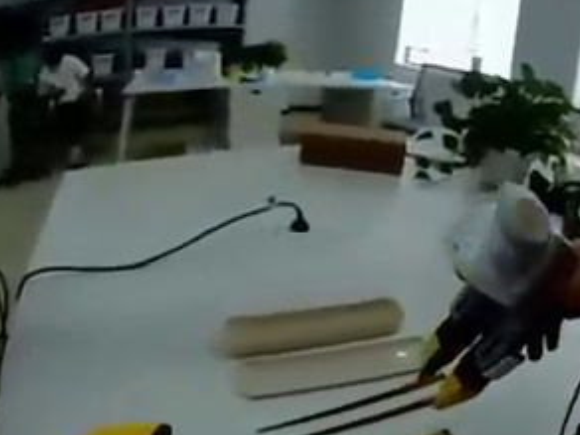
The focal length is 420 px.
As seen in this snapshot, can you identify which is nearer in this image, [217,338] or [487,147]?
[217,338]

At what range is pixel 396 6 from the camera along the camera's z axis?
186.85 inches

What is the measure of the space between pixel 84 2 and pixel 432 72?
4.969 m

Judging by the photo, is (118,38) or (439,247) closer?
(439,247)

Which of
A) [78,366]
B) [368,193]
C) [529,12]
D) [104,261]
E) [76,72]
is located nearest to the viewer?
[78,366]

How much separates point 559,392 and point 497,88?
35.67 inches

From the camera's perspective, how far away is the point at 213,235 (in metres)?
0.790

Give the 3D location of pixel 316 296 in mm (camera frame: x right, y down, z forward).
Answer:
(38, 116, 612)

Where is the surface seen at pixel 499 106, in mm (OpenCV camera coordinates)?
(552, -312, 1011)

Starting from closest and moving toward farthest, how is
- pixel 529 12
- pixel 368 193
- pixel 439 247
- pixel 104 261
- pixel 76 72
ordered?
1. pixel 104 261
2. pixel 439 247
3. pixel 368 193
4. pixel 529 12
5. pixel 76 72

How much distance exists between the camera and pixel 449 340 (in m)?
0.338

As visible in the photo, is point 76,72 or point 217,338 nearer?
point 217,338

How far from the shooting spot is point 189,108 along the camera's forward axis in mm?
4860

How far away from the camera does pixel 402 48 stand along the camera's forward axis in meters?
4.750

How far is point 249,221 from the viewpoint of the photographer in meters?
0.847

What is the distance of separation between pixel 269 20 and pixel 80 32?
2719 mm

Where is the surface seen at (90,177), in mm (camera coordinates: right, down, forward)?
(-574, -114, 1098)

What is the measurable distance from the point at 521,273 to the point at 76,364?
51.0cm

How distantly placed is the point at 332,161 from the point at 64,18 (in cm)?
552.2

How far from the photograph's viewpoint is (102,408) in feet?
1.346

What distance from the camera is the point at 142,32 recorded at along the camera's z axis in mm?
5119

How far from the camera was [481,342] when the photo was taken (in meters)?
0.296

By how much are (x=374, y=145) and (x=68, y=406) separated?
3.204 feet
